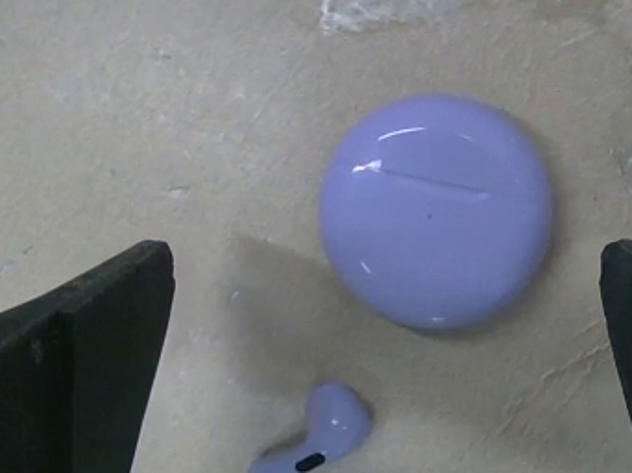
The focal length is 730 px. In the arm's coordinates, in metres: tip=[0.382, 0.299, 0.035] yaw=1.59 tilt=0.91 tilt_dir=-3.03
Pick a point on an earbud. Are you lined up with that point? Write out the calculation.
Earbud: at (335, 411)
Where the gripper would land if lowered straight down: (385, 256)
Offset right in the picture ~ -0.013 m
Offset up in the picture ~ -0.036 m
Picture right, in the arm's axes = (cos(yaw), sin(yaw)) = (cos(1.59), sin(1.59)) = (-0.019, 1.000)
Picture up, in the arm's axes = (-sin(yaw), cos(yaw)) = (-1.000, -0.019)
Move = offset right * picture right + offset up * picture up = -0.013 * (-0.019, 1.000) + (-0.036) * (-1.000, -0.019) = (0.036, -0.012) m
Goal = tip + move = (0.382, 0.299) + (0.036, -0.012) = (0.418, 0.287) m
Length of the move = sqrt(0.036**2 + (-0.012)**2) = 0.038 m
Lined up (within 0.02 m)? 0.038 >= 0.02, so no
